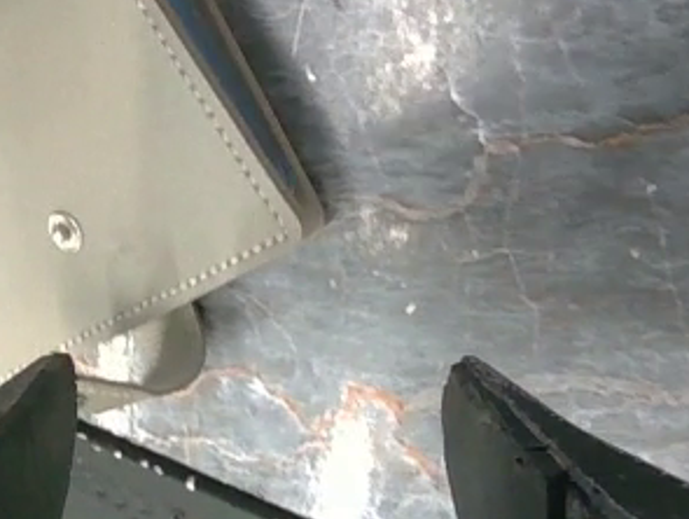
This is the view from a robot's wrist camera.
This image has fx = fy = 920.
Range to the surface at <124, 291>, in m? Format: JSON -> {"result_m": 0.188}
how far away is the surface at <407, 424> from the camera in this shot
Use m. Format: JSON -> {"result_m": 0.193}
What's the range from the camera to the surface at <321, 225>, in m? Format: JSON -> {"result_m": 0.180}
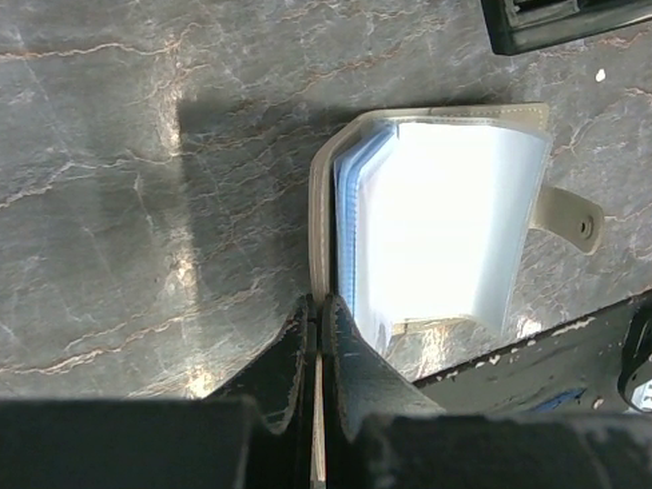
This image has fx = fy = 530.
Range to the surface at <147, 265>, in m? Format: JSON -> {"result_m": 0.171}
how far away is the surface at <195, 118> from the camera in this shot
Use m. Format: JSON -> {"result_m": 0.161}
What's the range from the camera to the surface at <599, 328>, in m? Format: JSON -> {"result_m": 0.355}
